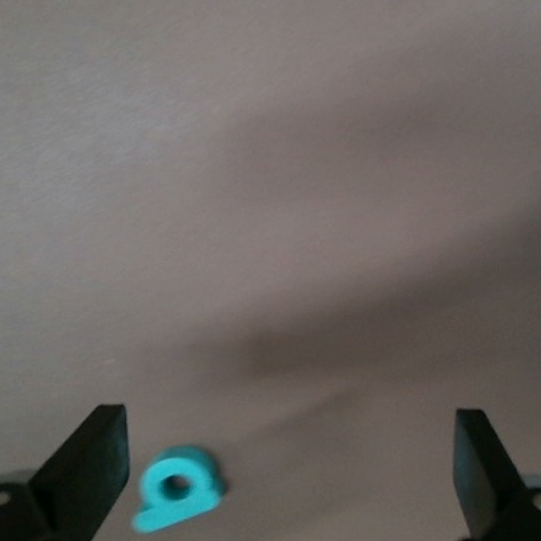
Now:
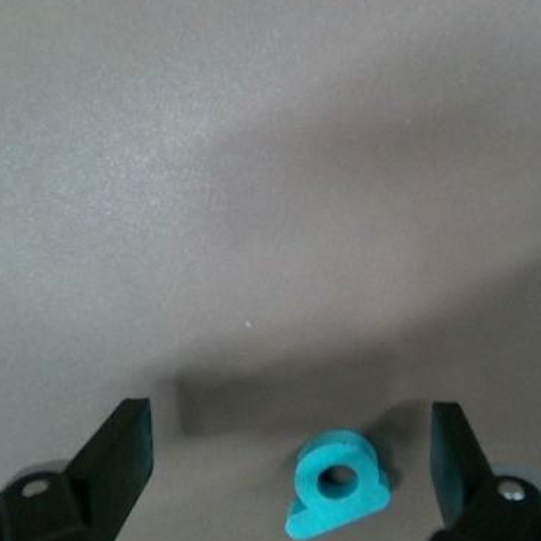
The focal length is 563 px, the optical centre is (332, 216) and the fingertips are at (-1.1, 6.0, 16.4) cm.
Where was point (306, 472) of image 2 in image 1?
[151, 479]
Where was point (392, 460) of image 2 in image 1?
[224, 471]
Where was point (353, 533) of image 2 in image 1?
[186, 528]
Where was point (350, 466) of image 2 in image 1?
[186, 475]
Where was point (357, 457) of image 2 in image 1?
[194, 469]
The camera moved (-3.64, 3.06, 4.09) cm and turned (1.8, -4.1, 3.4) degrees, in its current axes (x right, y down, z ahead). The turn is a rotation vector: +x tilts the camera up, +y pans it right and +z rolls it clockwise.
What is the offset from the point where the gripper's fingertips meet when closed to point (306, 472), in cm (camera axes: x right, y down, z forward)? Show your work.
Match in image 1: (151, 479)
Lens distortion: small
With the camera's turn undone = (151, 479) rotated by (-1.8, 4.1, -3.4) degrees = (208, 505)
Disparity in x = 208 − 306 = -98 px
Pixels from centre = 208 − 332 = -124 px
Depth = (focal length × move right − pixels from centre × move ahead) ÷ disparity = (563 × (-3.64) − (-124) × 4.09) ÷ (-98) = (-2049.32 − (-507.16)) ÷ (-98) = -1542.16 ÷ (-98) = 15.7 cm
Right of the camera = (x − centre x) × depth ÷ focal length = (306 − 332) × 15.7 ÷ 563 = -0.7 cm
Down from the camera = (y − centre y) × depth ÷ focal length = (472 − 216) × 15.7 ÷ 563 = 7.1 cm
From the fingertips = (right, down, depth) − fingertips = (-0.7, 7.1, 15.7) − (-1.1, 6.0, 16.4) = (0.4, 1.1, -0.7) cm
Between the fingers? maybe
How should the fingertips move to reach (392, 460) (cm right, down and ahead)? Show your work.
Match in image 1: (224, 471)
Lens distortion: small
With the camera's turn undone = (224, 471) rotated by (-1.8, 4.1, -3.4) degrees = (280, 495)
Disparity in x = 280 − 392 = -112 px
Pixels from centre = 280 − 332 = -52 px
Depth = (focal length × move right − pixels from centre × move ahead) ÷ disparity = (563 × (-3.64) − (-52) × 4.09) ÷ (-112) = (-2049.32 − (-212.68)) ÷ (-112) = -1836.64 ÷ (-112) = 16.4 cm
Right of the camera = (x − centre x) × depth ÷ focal length = (392 − 332) × 16.4 ÷ 563 = 1.7 cm
Down from the camera = (y − centre y) × depth ÷ focal length = (460 − 216) × 16.4 ÷ 563 = 7.1 cm
From the fingertips = (right, down, depth) − fingertips = (1.7, 7.1, 16.4) − (-1.1, 6.0, 16.4) = (2.8, 1.1, 0.0) cm
Between the fingers? maybe
